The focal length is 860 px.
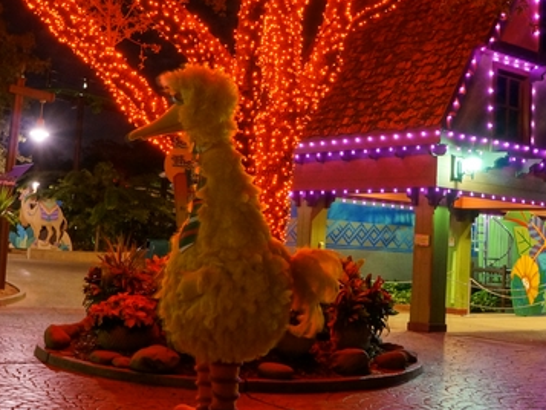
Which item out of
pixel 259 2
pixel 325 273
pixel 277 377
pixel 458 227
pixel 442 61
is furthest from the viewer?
pixel 458 227

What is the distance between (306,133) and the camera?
1935cm

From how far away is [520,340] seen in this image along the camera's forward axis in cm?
1658

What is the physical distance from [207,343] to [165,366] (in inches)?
132

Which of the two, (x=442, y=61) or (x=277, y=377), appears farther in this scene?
(x=442, y=61)

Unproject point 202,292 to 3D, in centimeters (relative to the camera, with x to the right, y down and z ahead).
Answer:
(-52, 64, 630)

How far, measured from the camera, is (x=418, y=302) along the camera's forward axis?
55.4 feet

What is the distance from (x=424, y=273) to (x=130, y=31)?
7.64 meters

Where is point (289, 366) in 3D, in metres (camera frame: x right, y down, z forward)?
(0.19, 1.88, 10.14)

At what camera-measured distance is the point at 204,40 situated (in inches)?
457

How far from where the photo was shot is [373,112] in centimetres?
1784

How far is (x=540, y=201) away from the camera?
62.4 ft

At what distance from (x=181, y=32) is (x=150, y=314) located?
13.0 ft

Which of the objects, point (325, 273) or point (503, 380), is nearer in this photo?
point (325, 273)

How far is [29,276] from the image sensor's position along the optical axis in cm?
2359

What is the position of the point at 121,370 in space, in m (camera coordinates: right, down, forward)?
(-1.67, 1.83, 9.51)

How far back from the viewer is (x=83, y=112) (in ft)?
123

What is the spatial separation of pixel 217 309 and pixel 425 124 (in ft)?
36.1

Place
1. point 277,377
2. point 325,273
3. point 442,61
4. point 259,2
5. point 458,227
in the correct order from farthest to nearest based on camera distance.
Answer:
point 458,227 > point 442,61 > point 259,2 > point 277,377 > point 325,273

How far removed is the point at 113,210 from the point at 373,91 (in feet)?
52.9

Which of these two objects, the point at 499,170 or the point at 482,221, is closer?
the point at 499,170

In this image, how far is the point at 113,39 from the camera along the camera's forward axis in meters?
12.2

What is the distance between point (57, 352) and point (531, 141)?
1168 centimetres
